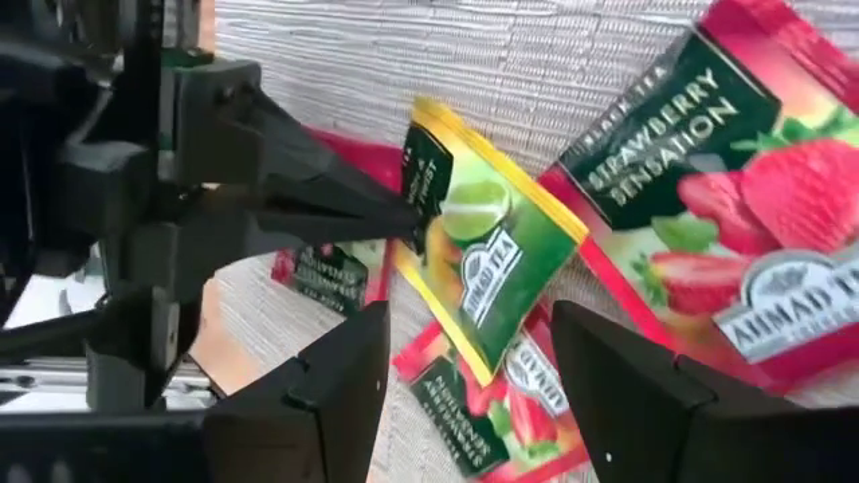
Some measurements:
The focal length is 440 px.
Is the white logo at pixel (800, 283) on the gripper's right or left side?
Right

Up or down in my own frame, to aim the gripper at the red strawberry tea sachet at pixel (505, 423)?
Down

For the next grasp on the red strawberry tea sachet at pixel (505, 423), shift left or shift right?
Right

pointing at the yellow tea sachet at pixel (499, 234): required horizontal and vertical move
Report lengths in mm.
9 millimetres to the right and 11 millimetres up

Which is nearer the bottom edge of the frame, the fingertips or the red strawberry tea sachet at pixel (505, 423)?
The red strawberry tea sachet at pixel (505, 423)

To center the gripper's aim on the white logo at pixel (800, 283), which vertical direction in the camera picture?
Up

